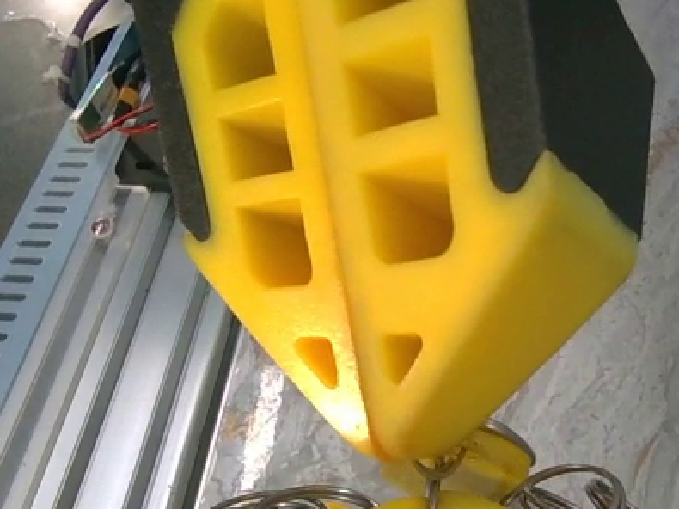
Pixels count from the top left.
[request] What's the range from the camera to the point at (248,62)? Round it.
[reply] About 9 cm.
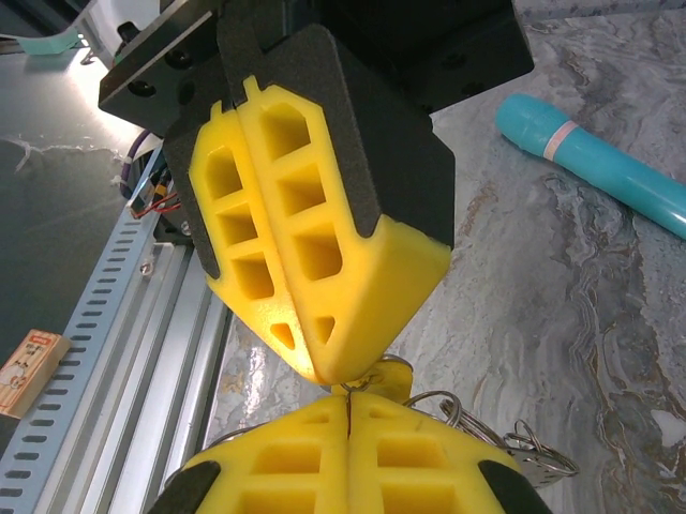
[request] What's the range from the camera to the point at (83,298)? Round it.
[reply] About 36 cm.
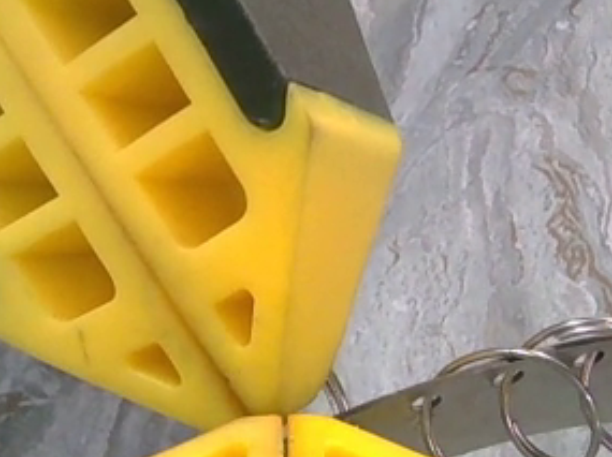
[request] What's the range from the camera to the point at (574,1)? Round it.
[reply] About 35 cm.
